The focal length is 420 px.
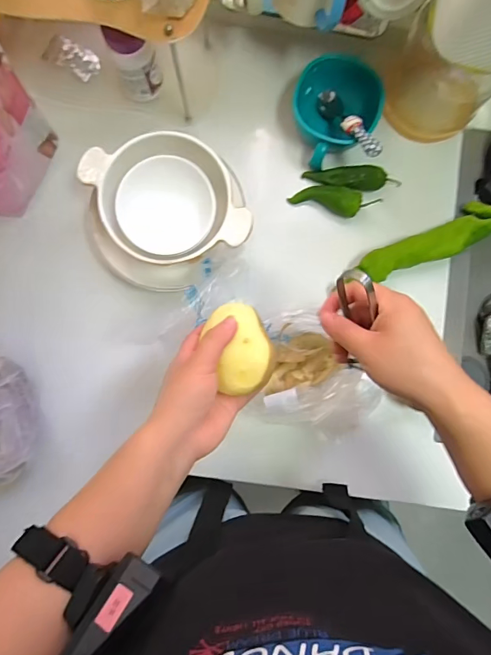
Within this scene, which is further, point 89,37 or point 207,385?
point 89,37

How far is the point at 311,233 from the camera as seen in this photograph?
1.935ft

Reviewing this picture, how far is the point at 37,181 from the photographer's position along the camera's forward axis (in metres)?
0.58

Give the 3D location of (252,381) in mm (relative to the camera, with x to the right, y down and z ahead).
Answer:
(7, 51, 399)

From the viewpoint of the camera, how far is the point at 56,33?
0.59m

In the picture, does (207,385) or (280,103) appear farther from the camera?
(280,103)

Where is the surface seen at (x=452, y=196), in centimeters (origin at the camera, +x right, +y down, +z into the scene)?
(29.4, -18.6, 60.3)

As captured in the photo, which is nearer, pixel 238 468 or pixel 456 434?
pixel 456 434

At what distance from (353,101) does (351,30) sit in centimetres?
9.0

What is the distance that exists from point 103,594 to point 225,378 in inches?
7.39

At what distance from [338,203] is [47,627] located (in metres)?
0.54

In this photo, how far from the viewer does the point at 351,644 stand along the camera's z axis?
25.3cm

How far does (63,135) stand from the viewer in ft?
1.96

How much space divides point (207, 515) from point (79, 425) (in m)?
0.23

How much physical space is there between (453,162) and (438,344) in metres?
0.40

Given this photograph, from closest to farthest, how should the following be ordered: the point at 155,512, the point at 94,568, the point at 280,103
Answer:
1. the point at 94,568
2. the point at 155,512
3. the point at 280,103

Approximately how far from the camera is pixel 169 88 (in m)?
0.60

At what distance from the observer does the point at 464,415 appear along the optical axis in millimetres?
305

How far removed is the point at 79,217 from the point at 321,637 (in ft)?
1.82

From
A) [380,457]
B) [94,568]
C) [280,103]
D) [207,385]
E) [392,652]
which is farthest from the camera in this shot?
[280,103]

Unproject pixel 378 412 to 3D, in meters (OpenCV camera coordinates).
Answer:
(0.171, 0.110, 0.548)

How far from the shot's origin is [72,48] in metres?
0.59

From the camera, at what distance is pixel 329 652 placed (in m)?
0.24
